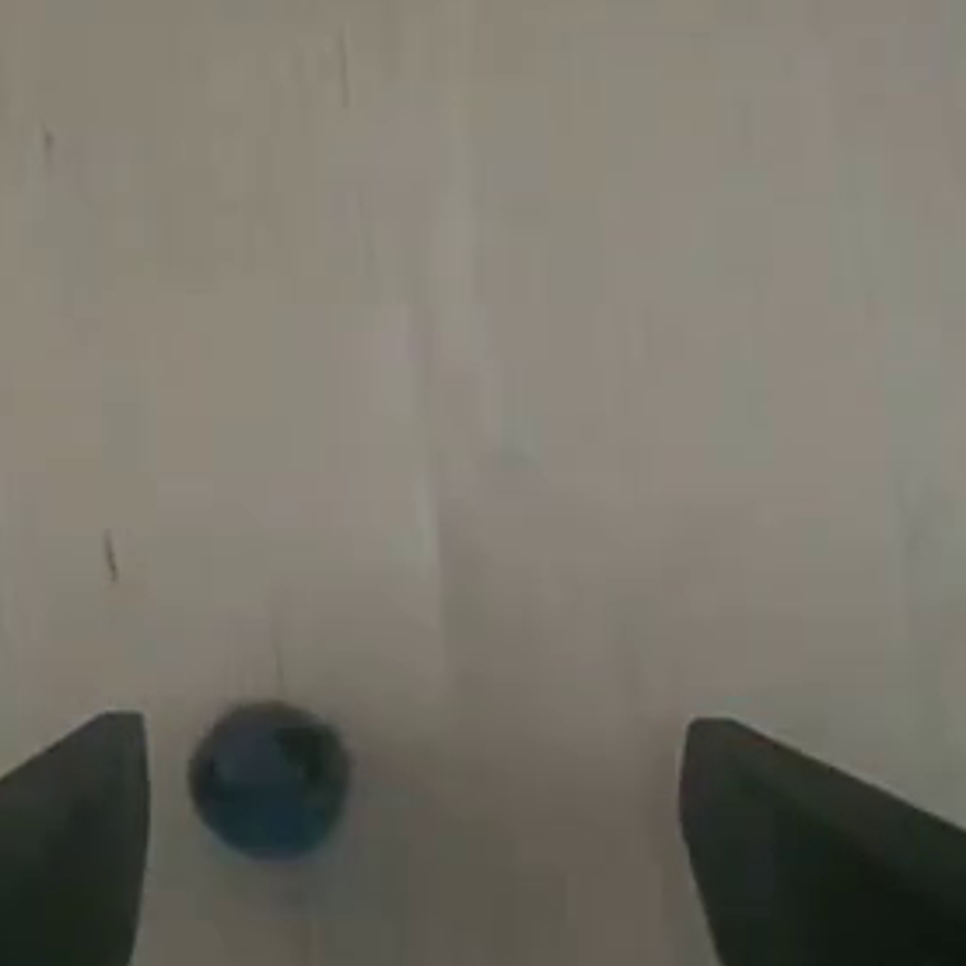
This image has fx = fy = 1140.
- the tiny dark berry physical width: 1.6 cm
